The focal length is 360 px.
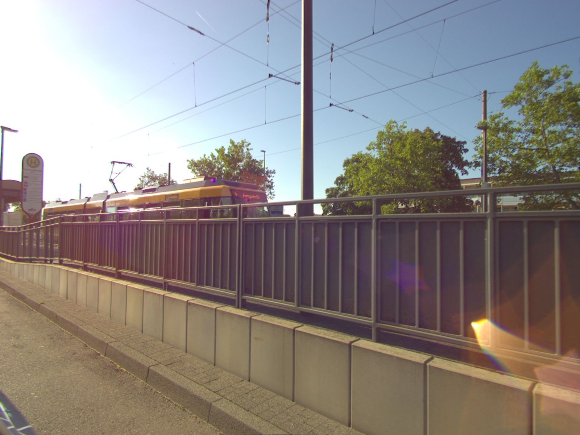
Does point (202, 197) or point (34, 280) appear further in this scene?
point (202, 197)

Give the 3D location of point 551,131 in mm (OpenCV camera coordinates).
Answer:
(17060, -5439, 23964)

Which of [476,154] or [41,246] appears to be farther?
[476,154]

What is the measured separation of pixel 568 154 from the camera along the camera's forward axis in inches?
876

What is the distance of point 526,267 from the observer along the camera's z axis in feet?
6.11

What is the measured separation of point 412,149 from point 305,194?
2756cm

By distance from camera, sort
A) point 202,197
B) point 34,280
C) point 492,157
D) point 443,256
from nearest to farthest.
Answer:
1. point 443,256
2. point 34,280
3. point 202,197
4. point 492,157

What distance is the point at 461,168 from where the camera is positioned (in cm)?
3636

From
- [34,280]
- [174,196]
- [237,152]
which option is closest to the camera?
[34,280]

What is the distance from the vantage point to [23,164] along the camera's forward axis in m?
10.3

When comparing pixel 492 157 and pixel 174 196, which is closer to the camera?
pixel 174 196

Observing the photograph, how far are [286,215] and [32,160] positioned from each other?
1083 cm

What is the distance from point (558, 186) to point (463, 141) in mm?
14637

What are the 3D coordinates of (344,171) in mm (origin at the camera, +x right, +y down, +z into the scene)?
(5126, -4167, 34001)

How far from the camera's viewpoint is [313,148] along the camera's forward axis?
3.14m

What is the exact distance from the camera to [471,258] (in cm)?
204

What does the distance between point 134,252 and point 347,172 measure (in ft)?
101

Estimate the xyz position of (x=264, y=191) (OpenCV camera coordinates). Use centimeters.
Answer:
(-103, -101, 1461)

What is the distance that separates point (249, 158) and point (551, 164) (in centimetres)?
3238

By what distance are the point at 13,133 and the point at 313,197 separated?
15.6 m

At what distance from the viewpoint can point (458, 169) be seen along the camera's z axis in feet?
118

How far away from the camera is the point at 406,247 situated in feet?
7.48

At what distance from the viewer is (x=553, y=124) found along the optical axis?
2294 cm
